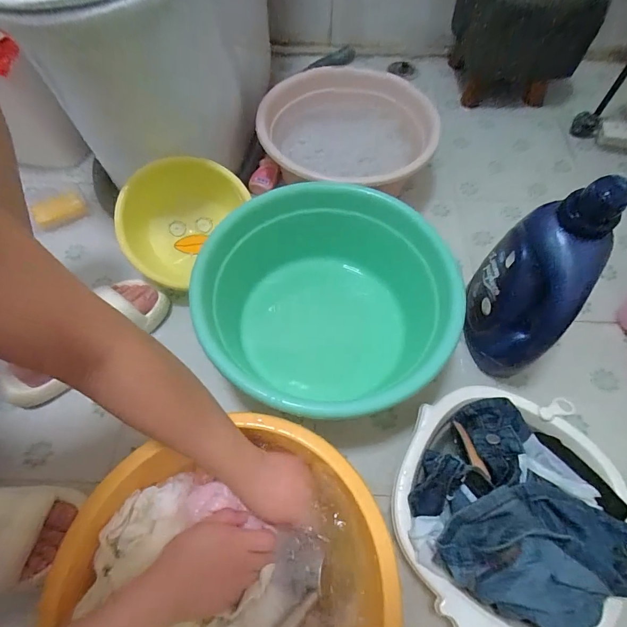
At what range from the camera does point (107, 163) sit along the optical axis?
0.679 metres

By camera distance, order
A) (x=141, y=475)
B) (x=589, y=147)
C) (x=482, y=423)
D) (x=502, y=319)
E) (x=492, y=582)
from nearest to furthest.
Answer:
1. (x=492, y=582)
2. (x=141, y=475)
3. (x=482, y=423)
4. (x=502, y=319)
5. (x=589, y=147)

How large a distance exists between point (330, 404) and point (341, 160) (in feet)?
1.730

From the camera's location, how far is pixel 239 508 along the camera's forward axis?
0.426 meters

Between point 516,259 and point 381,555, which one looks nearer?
point 381,555

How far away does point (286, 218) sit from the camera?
0.642 metres

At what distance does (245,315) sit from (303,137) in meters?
0.380

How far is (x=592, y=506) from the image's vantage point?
0.412 meters

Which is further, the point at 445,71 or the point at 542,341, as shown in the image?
the point at 445,71

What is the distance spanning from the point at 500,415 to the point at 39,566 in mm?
616

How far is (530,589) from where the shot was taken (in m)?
0.354

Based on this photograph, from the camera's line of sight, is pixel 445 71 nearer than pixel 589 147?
No

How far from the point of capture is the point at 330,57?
3.565ft

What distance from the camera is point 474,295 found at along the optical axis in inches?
24.13

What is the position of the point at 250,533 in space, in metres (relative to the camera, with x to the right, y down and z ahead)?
(-0.071, 0.247, 0.410)

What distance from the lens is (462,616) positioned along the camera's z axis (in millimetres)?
395

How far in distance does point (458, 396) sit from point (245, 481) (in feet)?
1.006

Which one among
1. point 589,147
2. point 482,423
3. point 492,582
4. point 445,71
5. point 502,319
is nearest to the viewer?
point 492,582

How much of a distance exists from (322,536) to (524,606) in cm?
20.9

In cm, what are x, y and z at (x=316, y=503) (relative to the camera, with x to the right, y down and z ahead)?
(0.4, 22.6, 43.5)

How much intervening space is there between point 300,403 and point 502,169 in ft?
2.489

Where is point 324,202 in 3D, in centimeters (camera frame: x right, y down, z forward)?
(1.9, -19.4, 63.6)

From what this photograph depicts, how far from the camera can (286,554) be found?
42.3 centimetres
